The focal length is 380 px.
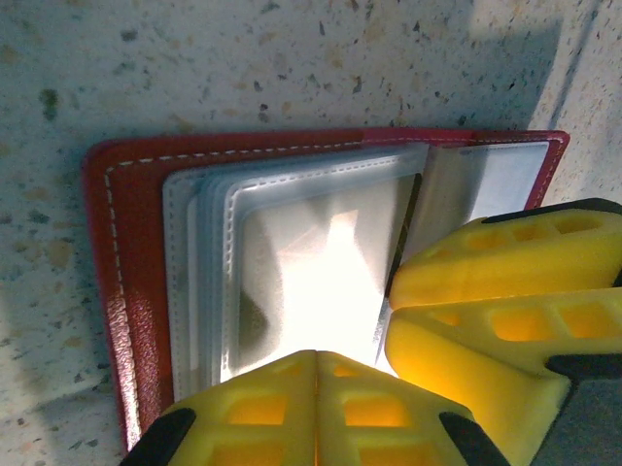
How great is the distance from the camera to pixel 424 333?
8.4 cm

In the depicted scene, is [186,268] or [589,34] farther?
[589,34]

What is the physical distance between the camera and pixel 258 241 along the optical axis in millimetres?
73

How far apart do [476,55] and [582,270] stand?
6.5 cm

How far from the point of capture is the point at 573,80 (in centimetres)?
14.6

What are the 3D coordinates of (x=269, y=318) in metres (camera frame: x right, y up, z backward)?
(-0.009, -0.020, -0.087)

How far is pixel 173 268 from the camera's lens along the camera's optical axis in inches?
2.73

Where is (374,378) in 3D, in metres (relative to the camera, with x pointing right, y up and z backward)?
(0.013, -0.029, -0.074)

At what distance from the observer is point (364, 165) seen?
0.277ft

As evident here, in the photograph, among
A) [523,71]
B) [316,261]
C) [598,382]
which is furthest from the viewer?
[523,71]

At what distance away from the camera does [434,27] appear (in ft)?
0.297

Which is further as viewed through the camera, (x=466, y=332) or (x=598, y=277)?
(x=598, y=277)

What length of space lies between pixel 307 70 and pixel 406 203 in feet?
0.149

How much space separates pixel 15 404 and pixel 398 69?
10.7 centimetres

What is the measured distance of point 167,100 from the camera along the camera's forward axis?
0.206ft

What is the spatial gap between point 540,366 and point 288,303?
0.052 m

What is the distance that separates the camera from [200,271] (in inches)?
2.82
